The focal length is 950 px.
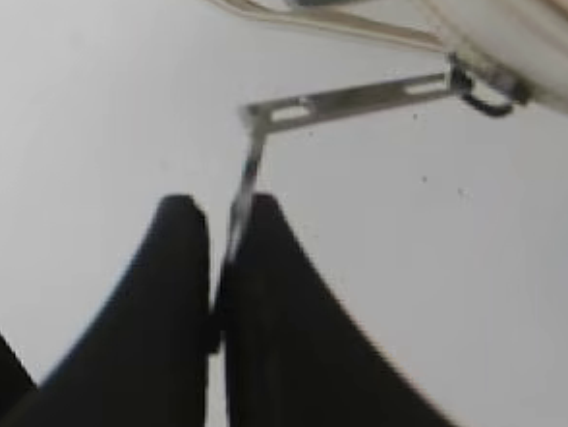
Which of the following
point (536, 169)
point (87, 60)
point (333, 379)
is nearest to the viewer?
point (333, 379)

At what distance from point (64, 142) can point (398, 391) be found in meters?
0.226

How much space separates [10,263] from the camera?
30.0cm

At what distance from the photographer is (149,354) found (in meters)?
0.084

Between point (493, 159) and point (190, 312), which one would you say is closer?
point (190, 312)

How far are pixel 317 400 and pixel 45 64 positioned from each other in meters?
0.233

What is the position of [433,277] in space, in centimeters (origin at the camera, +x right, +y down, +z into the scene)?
(3.9, 1.6, 25.6)

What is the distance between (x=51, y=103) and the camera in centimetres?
29.0

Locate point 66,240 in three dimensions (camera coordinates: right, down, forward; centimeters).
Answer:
(-6.7, 0.8, 29.3)

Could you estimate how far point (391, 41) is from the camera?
25.3 cm

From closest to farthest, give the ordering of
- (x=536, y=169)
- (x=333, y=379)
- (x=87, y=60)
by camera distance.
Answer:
(x=333, y=379) → (x=536, y=169) → (x=87, y=60)

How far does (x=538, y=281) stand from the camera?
0.248 m

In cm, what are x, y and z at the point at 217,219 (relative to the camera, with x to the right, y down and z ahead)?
(-0.8, 0.1, 11.1)

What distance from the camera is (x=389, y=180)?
10.13 inches

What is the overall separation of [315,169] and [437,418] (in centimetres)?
18.9

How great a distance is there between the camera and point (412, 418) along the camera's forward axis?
0.251ft

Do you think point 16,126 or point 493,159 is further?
point 16,126

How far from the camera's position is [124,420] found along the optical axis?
0.075 meters

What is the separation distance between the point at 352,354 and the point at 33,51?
231 mm

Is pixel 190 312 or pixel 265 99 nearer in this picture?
pixel 190 312

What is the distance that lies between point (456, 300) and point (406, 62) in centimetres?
6.3

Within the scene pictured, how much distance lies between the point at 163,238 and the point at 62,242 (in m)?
0.196

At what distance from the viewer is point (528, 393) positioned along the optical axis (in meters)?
0.251
